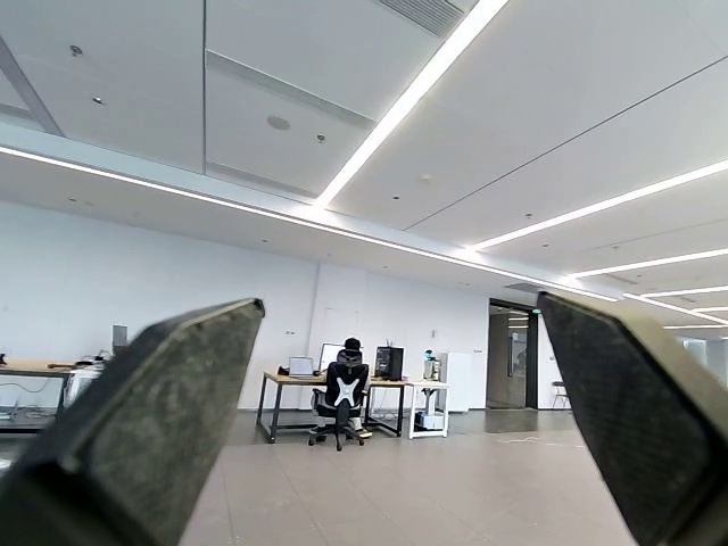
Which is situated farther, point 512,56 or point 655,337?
point 512,56

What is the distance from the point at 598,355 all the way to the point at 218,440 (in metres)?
0.08

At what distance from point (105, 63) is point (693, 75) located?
3.08m

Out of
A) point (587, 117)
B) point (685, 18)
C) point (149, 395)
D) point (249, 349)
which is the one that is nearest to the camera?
point (149, 395)

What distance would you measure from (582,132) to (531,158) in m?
0.35

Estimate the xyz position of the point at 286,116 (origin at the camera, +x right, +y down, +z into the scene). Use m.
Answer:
(-0.613, -1.084, 2.144)

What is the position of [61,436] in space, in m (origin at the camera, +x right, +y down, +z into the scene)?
(-0.043, 0.019, 0.046)

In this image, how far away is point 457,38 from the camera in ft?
5.13

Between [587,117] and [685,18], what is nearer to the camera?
[685,18]

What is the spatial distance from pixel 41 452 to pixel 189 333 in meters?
0.03

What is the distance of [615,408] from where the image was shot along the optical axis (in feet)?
0.21

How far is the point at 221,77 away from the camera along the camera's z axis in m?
1.89

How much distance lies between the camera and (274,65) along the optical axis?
1.79 m

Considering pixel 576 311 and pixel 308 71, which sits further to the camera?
pixel 308 71

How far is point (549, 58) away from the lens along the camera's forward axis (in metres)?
1.72

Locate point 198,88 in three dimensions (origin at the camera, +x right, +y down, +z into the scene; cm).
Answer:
(-105.9, -115.1, 196.0)

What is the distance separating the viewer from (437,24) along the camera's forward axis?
1.53m

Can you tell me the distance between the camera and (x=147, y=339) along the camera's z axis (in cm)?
6.0

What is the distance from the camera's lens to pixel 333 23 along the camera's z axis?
154.7 centimetres

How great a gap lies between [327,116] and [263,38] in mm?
544

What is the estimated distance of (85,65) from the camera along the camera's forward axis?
1.85 metres

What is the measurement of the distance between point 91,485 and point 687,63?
2.49 m

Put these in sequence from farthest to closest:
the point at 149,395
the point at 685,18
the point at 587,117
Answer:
the point at 587,117
the point at 685,18
the point at 149,395
